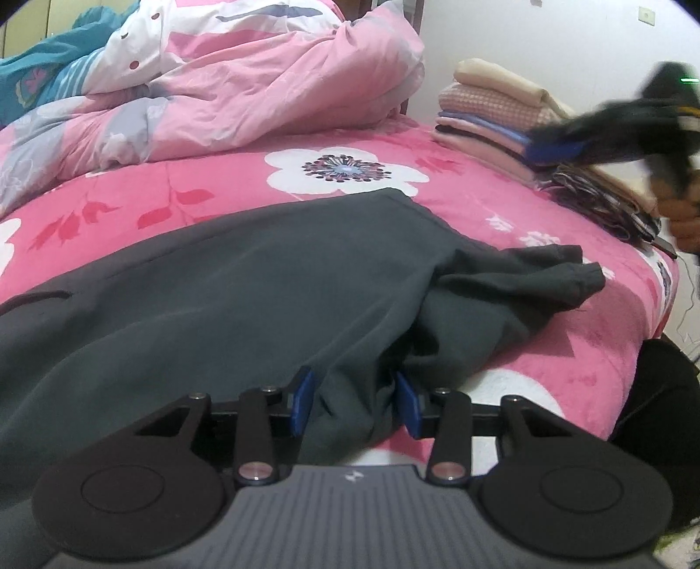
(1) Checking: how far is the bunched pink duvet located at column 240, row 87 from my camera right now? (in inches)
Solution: I'd say 19.2 in.
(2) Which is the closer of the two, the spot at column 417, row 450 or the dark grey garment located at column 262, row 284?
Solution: Going with the spot at column 417, row 450.
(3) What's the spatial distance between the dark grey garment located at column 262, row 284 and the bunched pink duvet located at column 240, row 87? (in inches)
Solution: Just about 19.4 in.
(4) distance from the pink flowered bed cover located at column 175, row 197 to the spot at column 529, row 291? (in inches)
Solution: Approximately 15.4 in.
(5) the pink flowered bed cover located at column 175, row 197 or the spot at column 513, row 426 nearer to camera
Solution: It looks like the spot at column 513, row 426 is nearer.
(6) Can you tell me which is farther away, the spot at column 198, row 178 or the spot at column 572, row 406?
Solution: The spot at column 198, row 178, I'd say.
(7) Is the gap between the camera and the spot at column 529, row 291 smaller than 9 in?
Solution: yes
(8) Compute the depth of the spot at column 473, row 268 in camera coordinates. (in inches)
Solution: Depth: 7.8 in.
